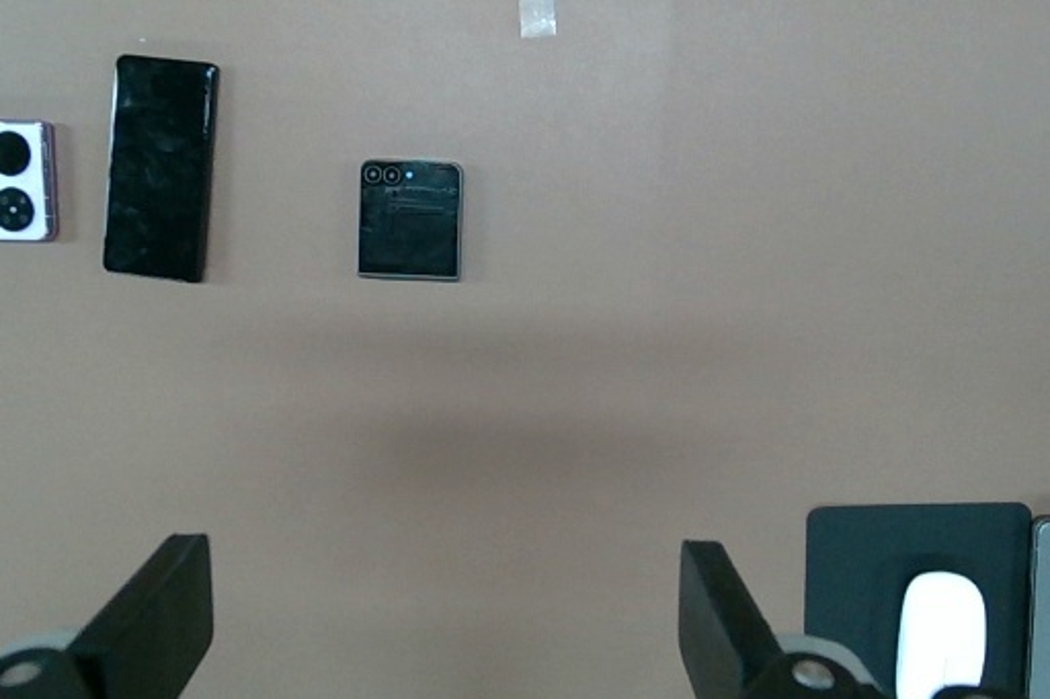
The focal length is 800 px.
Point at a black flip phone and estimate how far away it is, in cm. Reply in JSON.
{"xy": [160, 130], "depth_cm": 56.0}
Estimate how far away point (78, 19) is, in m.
0.563
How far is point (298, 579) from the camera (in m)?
0.610
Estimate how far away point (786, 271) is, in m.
0.564
